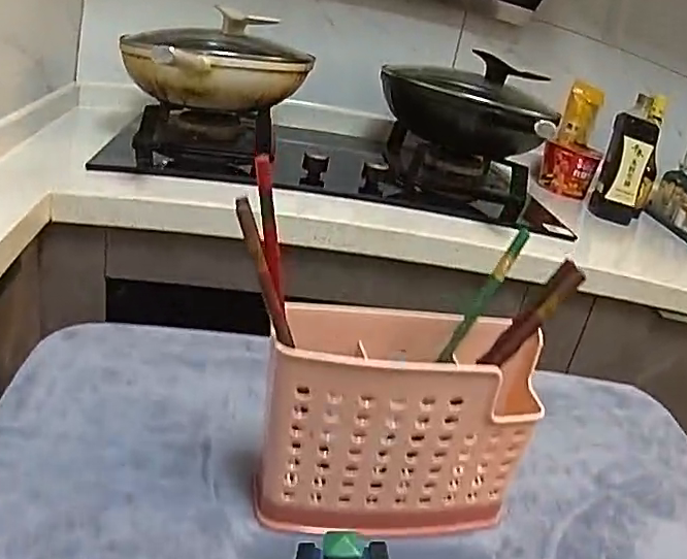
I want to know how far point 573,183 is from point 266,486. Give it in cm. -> about 108.0 centimeters
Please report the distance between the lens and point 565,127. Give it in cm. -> about 136.9 centimeters
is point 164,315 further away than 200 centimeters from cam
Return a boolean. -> false
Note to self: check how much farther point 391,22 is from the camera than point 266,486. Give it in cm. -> about 87.4 centimeters
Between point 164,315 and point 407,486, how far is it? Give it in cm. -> about 55.3 centimeters
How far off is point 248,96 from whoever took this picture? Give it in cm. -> about 94.6 centimeters
